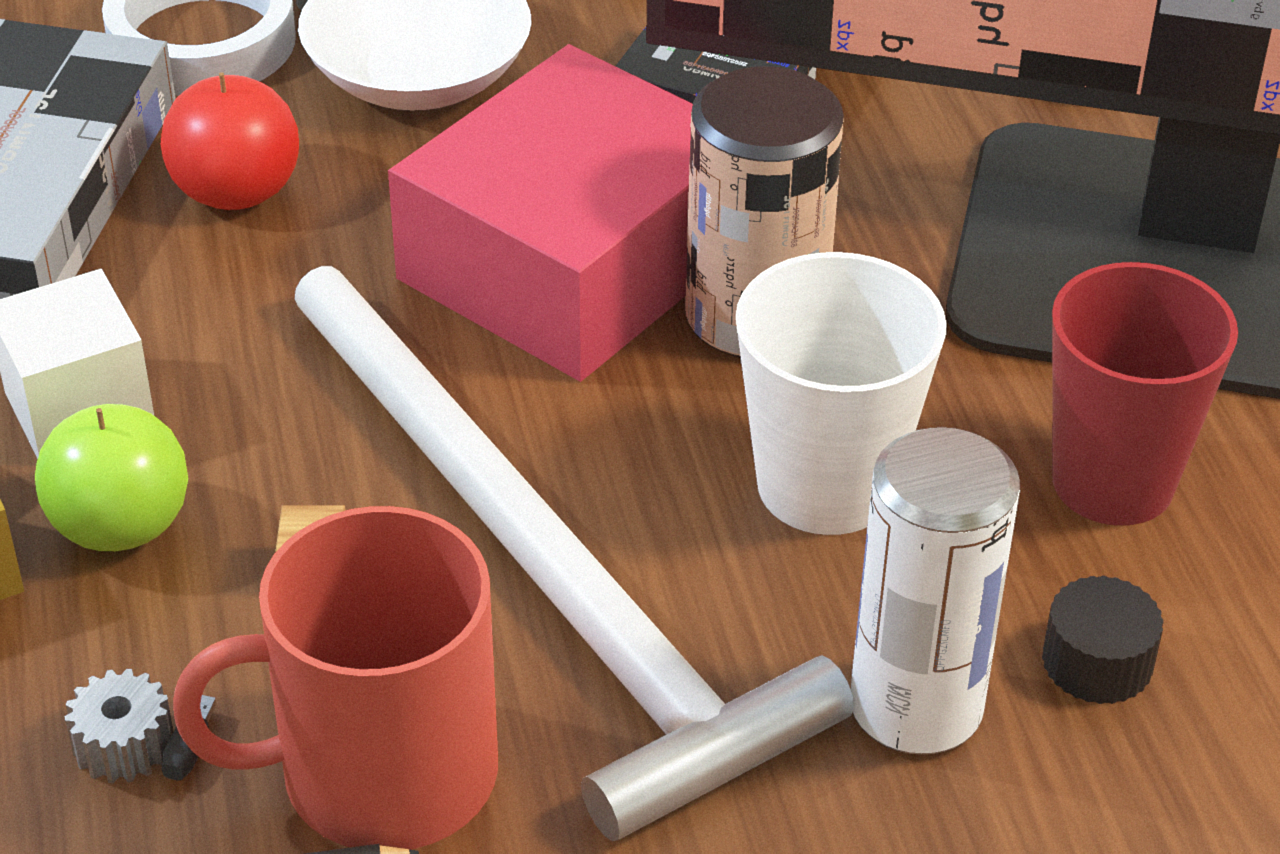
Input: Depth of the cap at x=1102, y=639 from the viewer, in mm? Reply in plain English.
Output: Along the camera's viewing axis, the cap at x=1102, y=639 is 994 mm out.
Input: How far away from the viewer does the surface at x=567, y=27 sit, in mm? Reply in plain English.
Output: The range from the camera to the surface at x=567, y=27 is 1339 mm.
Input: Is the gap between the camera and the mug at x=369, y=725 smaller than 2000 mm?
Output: Yes.
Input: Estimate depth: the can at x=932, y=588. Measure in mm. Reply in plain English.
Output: The photo places the can at x=932, y=588 at a depth of 915 mm.
